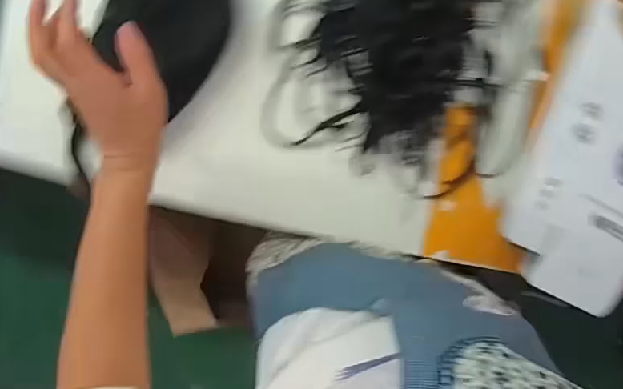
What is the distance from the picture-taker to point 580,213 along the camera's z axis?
429mm

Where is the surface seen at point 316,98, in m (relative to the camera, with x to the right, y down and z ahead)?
(0.006, -0.105, 0.535)

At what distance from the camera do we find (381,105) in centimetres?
52.2

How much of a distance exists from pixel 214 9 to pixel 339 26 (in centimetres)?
14.0

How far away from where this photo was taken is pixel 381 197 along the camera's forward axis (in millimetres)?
542

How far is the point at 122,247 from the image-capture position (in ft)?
1.172

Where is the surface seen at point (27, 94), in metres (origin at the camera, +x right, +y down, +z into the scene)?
(-0.389, -0.133, 0.586)

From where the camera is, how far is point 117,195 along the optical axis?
35.0 centimetres

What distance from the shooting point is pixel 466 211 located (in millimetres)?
543

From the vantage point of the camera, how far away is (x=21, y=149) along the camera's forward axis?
1.983 feet

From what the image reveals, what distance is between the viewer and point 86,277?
0.347 m

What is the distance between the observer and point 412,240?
0.552 meters

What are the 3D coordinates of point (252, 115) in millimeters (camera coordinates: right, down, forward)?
(-67, -89, 552)
